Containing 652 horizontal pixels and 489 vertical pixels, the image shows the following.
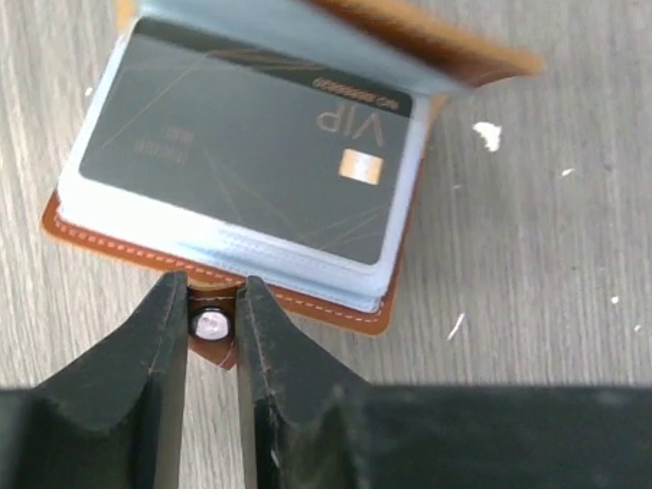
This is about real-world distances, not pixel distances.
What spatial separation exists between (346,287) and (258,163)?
0.040 metres

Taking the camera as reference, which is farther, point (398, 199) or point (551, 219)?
point (551, 219)

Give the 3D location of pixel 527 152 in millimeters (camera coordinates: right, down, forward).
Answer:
(64, -30, 213)

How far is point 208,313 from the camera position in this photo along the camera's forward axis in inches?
5.26

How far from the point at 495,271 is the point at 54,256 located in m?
0.154

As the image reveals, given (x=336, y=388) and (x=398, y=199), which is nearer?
(x=336, y=388)

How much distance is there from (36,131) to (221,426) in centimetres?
12.6

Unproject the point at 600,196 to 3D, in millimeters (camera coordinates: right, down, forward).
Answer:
(86, -16, 215)

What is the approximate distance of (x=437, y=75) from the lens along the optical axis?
0.533 ft

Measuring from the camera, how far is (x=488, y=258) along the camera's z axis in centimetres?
21.8

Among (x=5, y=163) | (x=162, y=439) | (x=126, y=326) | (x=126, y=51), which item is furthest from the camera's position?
(x=5, y=163)

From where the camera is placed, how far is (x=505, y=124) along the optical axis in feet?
0.694

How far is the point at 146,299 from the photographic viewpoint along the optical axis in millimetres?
122

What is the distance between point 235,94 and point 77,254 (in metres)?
0.093

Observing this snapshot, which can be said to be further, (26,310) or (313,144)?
(26,310)

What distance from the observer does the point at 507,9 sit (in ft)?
0.675

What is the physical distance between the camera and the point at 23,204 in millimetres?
213

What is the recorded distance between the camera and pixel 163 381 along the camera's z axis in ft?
0.275

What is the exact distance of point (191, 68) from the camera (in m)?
0.166

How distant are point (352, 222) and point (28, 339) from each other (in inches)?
5.33

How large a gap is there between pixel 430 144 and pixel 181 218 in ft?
0.300

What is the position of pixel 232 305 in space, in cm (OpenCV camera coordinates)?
(-2.1, 1.3, 13.8)

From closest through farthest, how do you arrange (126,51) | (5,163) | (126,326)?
1. (126,326)
2. (126,51)
3. (5,163)
